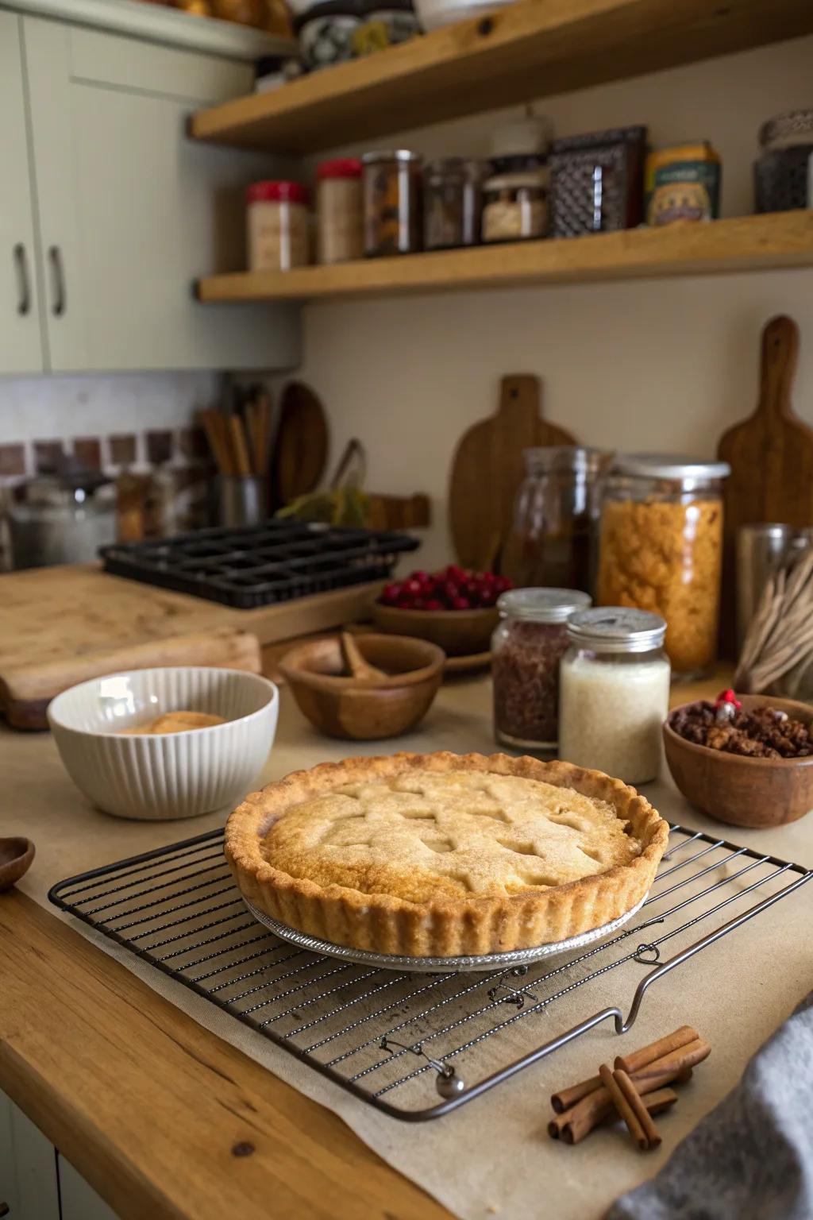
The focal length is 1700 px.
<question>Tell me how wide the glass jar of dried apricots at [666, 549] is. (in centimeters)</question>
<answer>Best guess: 10 cm.</answer>
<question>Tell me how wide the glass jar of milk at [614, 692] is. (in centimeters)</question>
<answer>Best guess: 8 cm.</answer>
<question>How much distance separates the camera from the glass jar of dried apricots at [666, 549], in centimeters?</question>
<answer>Close to 134 cm.</answer>
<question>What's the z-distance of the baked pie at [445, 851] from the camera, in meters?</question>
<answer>About 0.99 m from the camera.</answer>
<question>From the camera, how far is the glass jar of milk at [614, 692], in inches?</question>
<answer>Somewhere near 47 in.</answer>
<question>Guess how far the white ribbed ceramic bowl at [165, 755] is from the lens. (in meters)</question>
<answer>Depth: 1.10 m.</answer>
